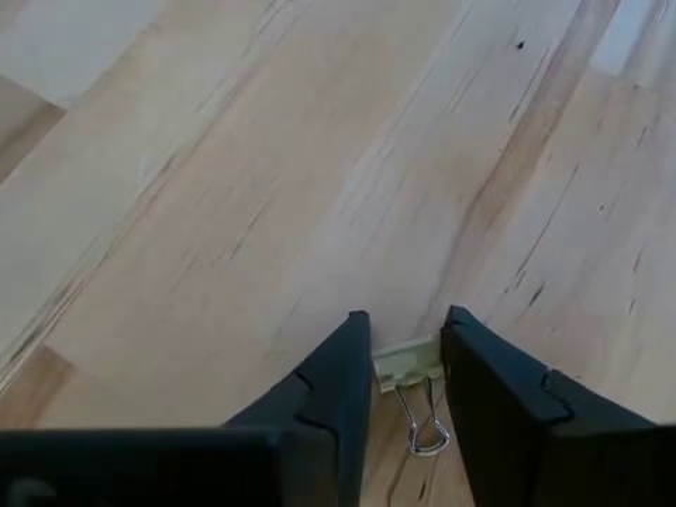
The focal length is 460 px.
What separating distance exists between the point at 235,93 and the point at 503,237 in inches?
2.88

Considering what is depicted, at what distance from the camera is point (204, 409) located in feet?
0.313

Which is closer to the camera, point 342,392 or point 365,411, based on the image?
point 342,392

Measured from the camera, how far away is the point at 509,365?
0.075 metres

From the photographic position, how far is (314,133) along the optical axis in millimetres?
109

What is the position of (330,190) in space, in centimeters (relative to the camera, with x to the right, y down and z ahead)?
(-0.2, -1.4, 10.4)

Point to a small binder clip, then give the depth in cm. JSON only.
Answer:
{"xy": [411, 379], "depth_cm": 9.0}

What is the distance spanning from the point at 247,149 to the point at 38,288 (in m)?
0.056

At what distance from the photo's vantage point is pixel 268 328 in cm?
9.7

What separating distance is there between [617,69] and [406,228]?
0.216 feet

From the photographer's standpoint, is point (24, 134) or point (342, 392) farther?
point (24, 134)

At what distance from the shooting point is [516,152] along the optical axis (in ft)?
0.336

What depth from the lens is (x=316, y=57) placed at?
0.116 m

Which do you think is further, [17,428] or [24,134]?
[24,134]

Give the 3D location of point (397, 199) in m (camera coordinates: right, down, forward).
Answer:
(0.013, -0.012, 0.101)

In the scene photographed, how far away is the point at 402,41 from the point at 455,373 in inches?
3.21

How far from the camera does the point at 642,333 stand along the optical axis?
90mm

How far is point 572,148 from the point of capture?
0.102 meters
